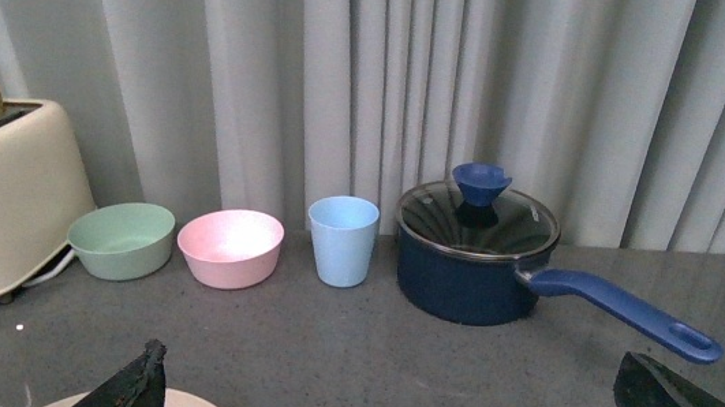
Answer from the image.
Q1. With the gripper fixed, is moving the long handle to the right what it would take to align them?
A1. Nope

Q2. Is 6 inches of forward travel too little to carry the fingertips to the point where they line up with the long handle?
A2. Yep

